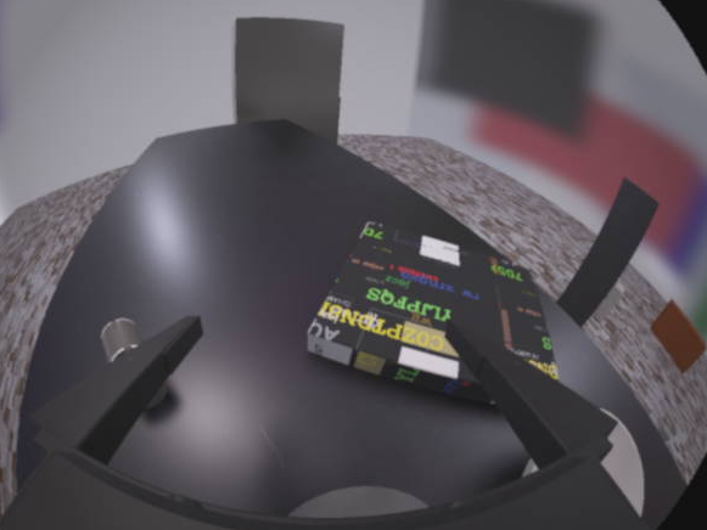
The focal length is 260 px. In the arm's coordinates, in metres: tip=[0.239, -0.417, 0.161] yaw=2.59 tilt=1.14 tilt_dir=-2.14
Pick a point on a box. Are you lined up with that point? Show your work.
Box: pixel (415, 304)
Spot straight below the gripper: (318, 400)
Gap right in the image ≈ 0.072 m
Gap up in the image ≈ 0.066 m
Image right, in the arm's axes = (cos(yaw), sin(yaw)) = (cos(2.59), sin(2.59)) = (-0.852, 0.524)
Image up, in the arm's axes = (-sin(yaw), cos(yaw)) = (-0.524, -0.852)
Move = gap right · image right + gap up · image up = 0.072 · (-0.852, 0.524) + 0.066 · (-0.524, -0.852) = (-0.096, -0.019) m
Target = tip + move = (0.239, -0.417) + (-0.096, -0.019) = (0.143, -0.436) m
Distance to move = √((-0.096)² + (-0.019)²) = 0.098 m
Lined up (within 0.02 m)? 0.098 ≥ 0.02, so no
